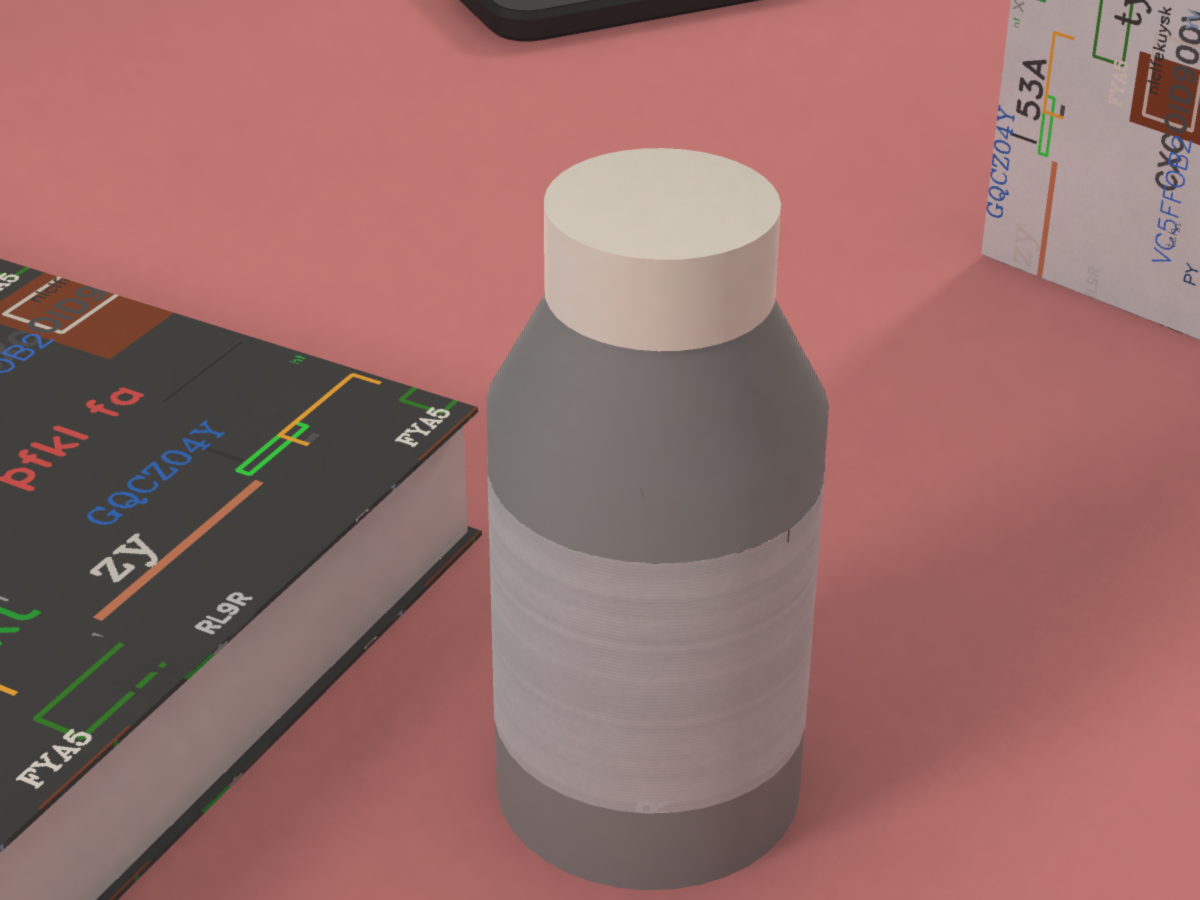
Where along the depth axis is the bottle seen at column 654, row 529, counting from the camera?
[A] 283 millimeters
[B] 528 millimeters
A
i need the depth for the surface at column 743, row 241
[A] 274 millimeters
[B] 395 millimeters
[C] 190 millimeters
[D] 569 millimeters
A
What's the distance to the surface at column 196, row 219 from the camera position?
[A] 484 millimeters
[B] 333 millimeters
A
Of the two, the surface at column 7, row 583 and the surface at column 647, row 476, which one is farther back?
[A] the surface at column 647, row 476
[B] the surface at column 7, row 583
B
